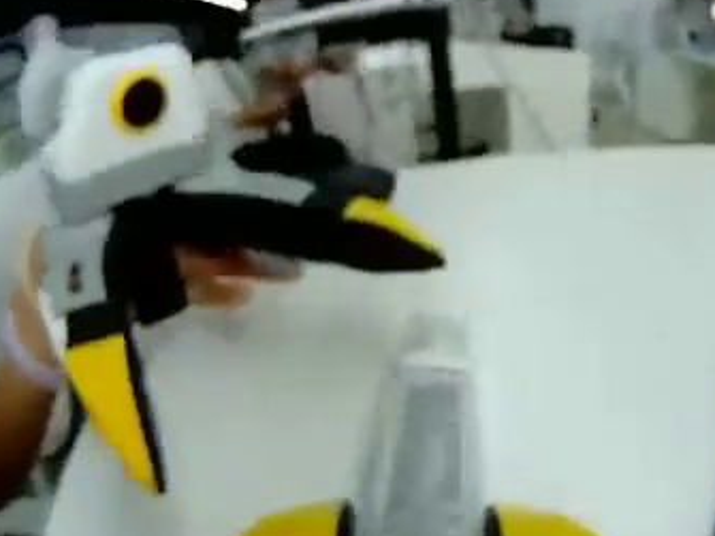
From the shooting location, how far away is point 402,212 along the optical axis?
1.159 ft

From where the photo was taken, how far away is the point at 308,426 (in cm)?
18.1

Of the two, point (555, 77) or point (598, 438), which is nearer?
point (598, 438)

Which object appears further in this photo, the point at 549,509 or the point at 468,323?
the point at 468,323

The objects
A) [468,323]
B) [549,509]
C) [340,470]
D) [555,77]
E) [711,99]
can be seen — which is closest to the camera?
[549,509]

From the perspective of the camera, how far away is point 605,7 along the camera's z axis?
3149 millimetres

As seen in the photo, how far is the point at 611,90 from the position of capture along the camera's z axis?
113.10 inches

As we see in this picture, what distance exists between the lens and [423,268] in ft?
0.654

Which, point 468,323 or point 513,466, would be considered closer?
point 513,466

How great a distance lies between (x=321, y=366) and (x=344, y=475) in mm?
66

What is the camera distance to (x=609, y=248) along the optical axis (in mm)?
253

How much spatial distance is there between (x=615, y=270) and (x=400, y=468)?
0.191 m

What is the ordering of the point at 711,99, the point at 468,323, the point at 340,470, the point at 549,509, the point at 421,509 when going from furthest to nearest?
the point at 711,99, the point at 468,323, the point at 340,470, the point at 549,509, the point at 421,509

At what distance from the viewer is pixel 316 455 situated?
0.545 ft

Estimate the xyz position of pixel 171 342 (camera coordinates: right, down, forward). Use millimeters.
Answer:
(-115, 43, 259)

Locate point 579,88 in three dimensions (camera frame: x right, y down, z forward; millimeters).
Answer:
(942, -819, 1718)

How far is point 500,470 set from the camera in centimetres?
14.2

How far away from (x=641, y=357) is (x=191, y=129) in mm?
227

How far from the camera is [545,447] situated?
144 mm

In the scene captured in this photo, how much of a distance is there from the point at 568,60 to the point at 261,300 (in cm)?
193.5

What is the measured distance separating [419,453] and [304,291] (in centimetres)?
17.3

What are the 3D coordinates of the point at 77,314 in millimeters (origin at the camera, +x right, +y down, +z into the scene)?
(-96, 13, 132)

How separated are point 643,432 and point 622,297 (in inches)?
3.58
